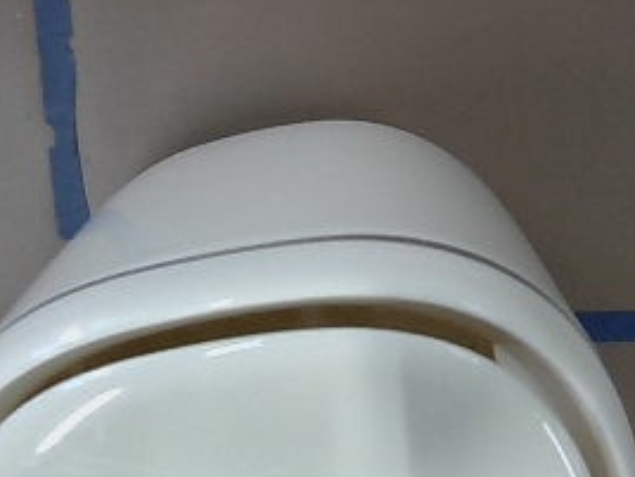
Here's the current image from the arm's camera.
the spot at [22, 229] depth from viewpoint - 0.32m.
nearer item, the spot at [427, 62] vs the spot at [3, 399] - The spot at [3, 399].
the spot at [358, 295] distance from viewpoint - 0.18m.
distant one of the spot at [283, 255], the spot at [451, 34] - The spot at [451, 34].
